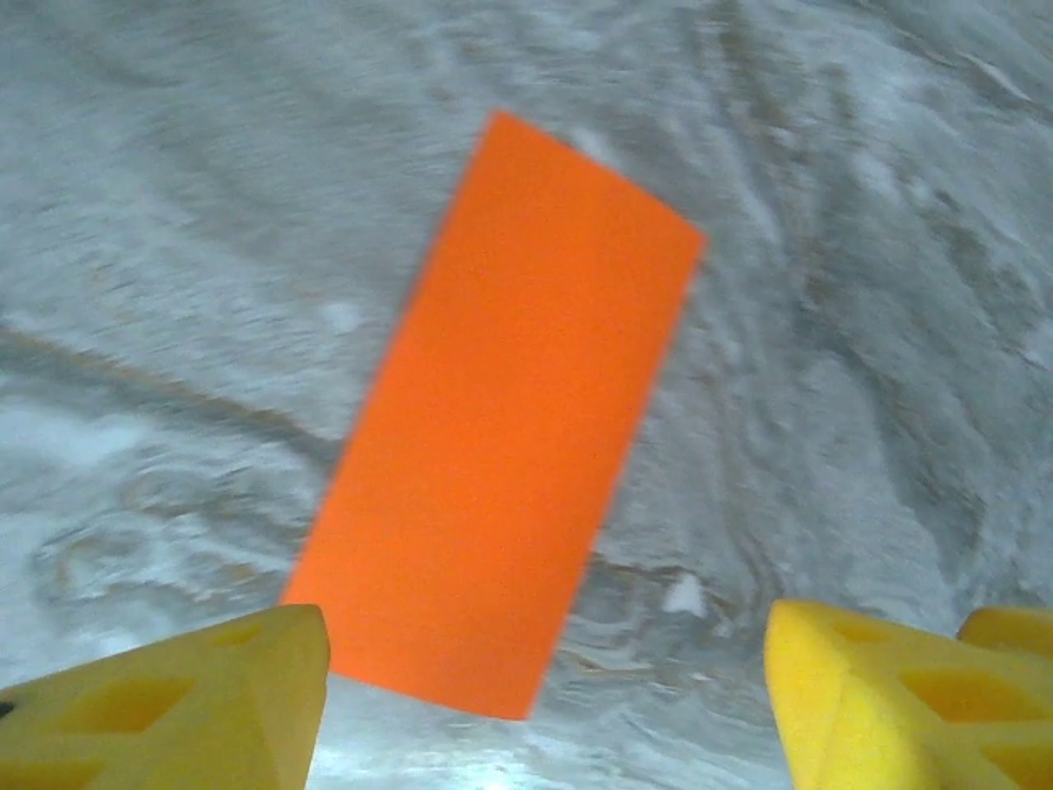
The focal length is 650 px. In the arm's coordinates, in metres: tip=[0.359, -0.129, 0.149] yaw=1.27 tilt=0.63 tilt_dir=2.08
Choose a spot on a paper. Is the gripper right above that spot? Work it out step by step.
Paper: pixel (502, 412)
Going straight down, the gripper lands at: (362, 500)
Gap right in the picture ≈ 0.050 m
Gap up in the picture ≈ 0.028 m
Picture right, in the arm's axes = (cos(yaw), sin(yaw)) = (cos(1.27), sin(1.27)) = (0.296, 0.955)
Picture up, in the arm's axes = (-sin(yaw), cos(yaw)) = (-0.955, 0.296)
Move = gap right × picture right + gap up × picture up = 0.050 × (0.296, 0.955) + 0.028 × (-0.955, 0.296) = (-0.012, 0.056) m
Goal = tip + move = (0.359, -0.129) + (-0.012, 0.056) = (0.347, -0.073) m
Distance to move = √((-0.012)² + 0.056²) = 0.057 m
Lined up (within 0.02 m)? 0.057 ≥ 0.02, so no
